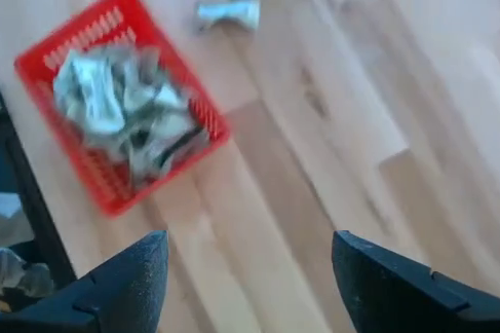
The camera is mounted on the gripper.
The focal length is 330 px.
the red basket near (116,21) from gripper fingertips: 253 millimeters
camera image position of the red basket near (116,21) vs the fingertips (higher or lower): higher
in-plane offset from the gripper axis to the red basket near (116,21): left: 102 millimeters; up: 88 millimeters
